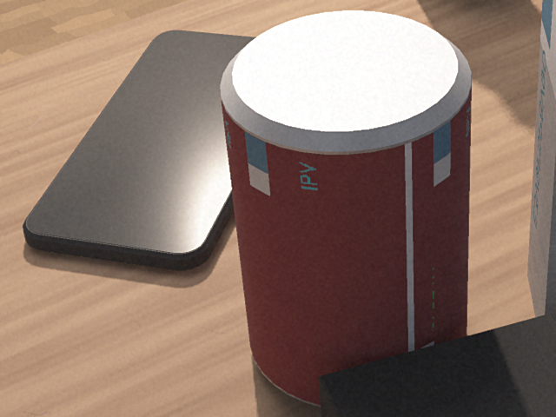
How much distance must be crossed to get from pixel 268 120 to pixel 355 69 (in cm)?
3.4

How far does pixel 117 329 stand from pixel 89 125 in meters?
0.133

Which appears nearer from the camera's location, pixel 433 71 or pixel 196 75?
pixel 433 71

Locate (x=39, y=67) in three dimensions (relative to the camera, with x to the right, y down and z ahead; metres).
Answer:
(-0.110, -0.065, 0.616)

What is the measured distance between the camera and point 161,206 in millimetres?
512

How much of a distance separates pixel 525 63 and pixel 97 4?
185.7 cm

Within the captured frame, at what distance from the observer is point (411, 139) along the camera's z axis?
36.6cm

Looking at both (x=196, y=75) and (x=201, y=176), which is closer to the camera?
(x=201, y=176)

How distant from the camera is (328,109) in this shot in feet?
1.223

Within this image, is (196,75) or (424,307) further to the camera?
(196,75)

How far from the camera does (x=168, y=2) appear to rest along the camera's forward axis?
235.8cm

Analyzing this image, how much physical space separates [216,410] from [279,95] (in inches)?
4.52

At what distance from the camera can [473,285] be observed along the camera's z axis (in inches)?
18.71

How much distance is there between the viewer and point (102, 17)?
7.646 feet

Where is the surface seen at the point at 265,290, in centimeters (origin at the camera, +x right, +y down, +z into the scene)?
(-0.4, 2.5, 41.1)

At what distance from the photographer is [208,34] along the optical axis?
61.2 centimetres

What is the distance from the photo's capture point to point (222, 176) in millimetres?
524
